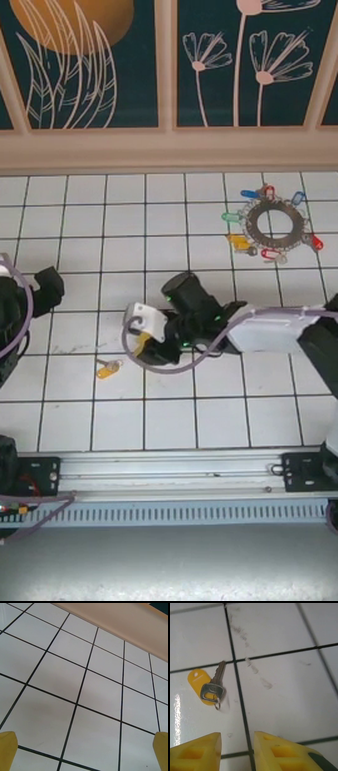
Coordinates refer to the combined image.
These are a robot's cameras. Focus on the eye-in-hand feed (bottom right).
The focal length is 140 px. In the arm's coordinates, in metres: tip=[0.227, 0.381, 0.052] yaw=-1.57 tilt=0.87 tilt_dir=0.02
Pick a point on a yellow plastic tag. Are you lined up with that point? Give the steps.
Yellow plastic tag: pixel (198, 681)
Going straight down, the gripper lands at: (239, 742)
Gap right in the picture ≈ -0.043 m
Gap up in the picture ≈ 0.065 m
Picture right, in the arm's axes = (cos(yaw), sin(yaw)) = (cos(-1.57), sin(-1.57)) = (0.001, -1.000)
Picture up, in the arm's axes = (-sin(yaw), cos(yaw)) = (1.000, 0.001)
Move = gap right × picture right + gap up × picture up = -0.043 × (0.001, -1.000) + 0.065 × (1.000, 0.001) = (0.065, 0.043) m
Goal = tip + move = (0.227, 0.381) + (0.065, 0.043) = (0.292, 0.424) m
Distance to move = √(0.065² + 0.043²) = 0.078 m
Lined up (within 0.02 m)? 0.078 ≥ 0.02, so no
